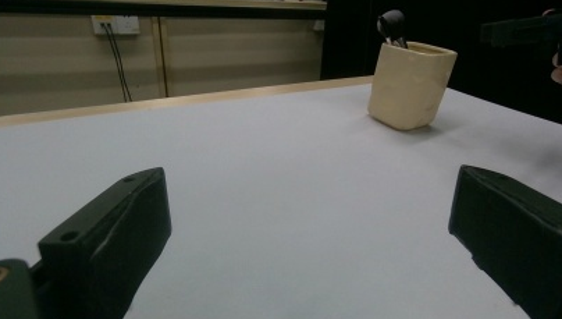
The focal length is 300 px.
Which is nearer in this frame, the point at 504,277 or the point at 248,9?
the point at 504,277

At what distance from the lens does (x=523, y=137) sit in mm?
455

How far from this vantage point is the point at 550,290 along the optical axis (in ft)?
0.206

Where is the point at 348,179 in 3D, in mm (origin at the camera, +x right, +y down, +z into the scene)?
(71, 20, 318)

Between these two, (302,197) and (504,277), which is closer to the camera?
(504,277)

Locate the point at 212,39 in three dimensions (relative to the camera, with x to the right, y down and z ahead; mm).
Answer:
(-347, -602, 1513)

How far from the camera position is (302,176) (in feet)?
1.035

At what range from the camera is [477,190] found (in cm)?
8.2

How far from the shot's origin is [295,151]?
35.9cm

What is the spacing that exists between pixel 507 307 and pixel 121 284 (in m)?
0.240

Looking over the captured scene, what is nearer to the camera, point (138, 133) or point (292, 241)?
point (292, 241)

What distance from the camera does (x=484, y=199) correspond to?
0.261 feet

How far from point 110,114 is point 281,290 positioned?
33.9 centimetres

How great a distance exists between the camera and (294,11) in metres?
1.273

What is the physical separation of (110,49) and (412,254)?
1441mm

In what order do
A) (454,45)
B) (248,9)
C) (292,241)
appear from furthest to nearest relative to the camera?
(248,9), (454,45), (292,241)

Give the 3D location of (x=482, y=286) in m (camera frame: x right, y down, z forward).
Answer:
(0.143, 0.090, 0.214)

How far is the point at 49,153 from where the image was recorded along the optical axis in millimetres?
311

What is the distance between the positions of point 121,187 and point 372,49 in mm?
1481

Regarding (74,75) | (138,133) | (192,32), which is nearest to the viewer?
(138,133)

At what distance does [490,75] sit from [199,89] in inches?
50.51

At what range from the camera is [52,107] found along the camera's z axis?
1261 millimetres

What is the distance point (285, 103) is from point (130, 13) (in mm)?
770
